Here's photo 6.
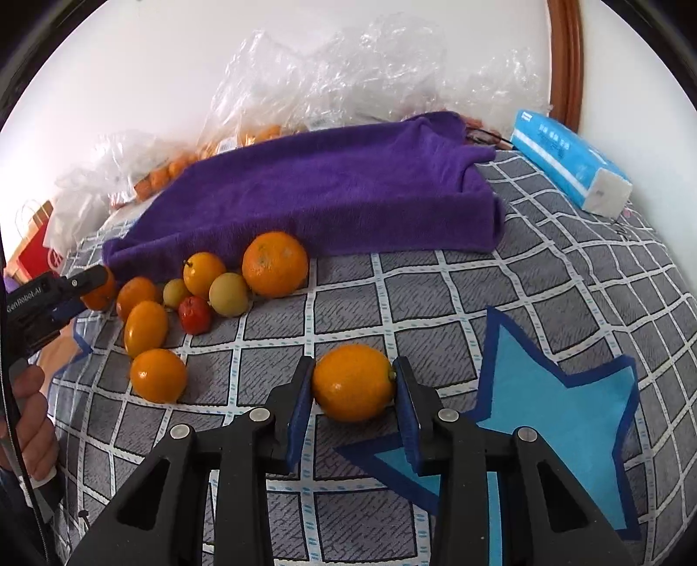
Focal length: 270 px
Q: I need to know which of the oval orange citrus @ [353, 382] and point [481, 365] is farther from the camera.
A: Point [481, 365].
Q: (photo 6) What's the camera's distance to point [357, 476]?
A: 0.089 m.
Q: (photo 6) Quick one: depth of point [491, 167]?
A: 0.252 m.
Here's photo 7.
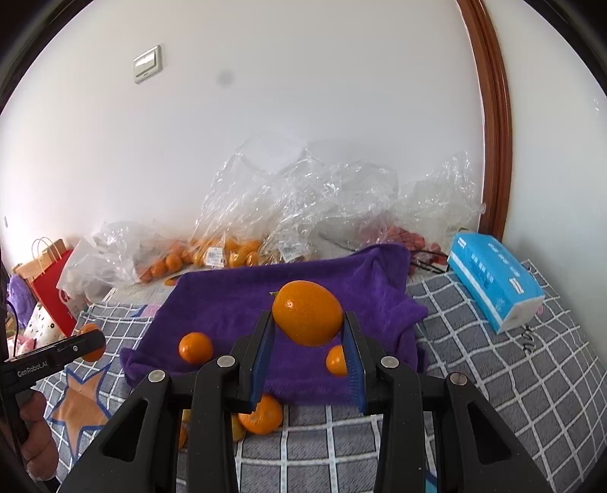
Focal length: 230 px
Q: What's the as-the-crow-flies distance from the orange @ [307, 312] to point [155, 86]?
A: 0.611 m.
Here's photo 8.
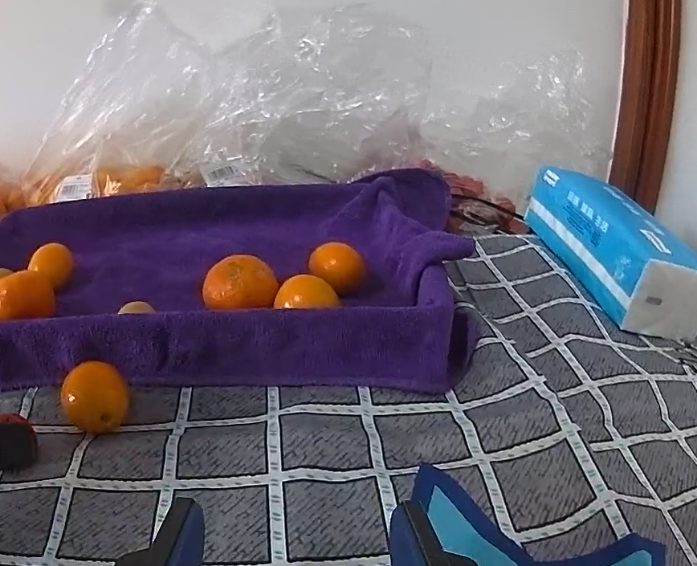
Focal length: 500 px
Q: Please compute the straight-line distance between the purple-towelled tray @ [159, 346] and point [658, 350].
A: 0.290 m.
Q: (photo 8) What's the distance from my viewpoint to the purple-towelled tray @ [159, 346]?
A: 0.218 m.
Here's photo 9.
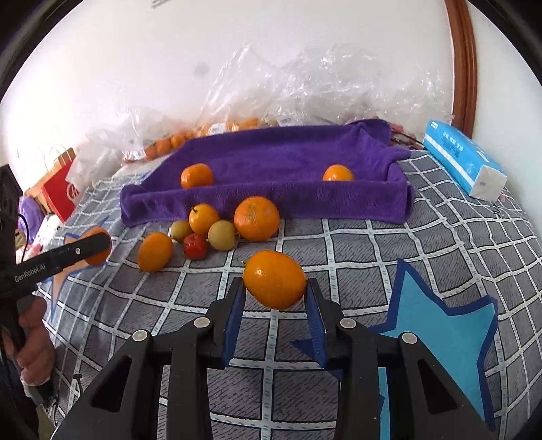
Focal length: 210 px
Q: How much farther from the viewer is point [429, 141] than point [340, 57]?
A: 0.045 m.
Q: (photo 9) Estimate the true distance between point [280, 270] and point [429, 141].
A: 0.365 m.
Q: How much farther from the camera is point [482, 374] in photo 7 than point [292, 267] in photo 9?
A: 0.065 m.
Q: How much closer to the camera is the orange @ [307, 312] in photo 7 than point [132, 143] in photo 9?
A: 0.273 m.
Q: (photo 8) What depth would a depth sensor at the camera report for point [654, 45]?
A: 0.491 m.
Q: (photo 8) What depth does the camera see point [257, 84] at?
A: 0.416 m.
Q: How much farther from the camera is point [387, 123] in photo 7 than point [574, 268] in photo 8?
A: 0.061 m.
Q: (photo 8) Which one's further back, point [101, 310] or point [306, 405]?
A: Point [101, 310].
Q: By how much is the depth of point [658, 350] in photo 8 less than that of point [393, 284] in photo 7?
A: 0.051 m.
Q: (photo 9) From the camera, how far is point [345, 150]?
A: 0.308 m.
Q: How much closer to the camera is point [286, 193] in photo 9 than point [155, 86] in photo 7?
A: 0.154 m.
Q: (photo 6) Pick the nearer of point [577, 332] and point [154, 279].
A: Point [577, 332].
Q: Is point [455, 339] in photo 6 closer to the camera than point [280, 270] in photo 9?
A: No.
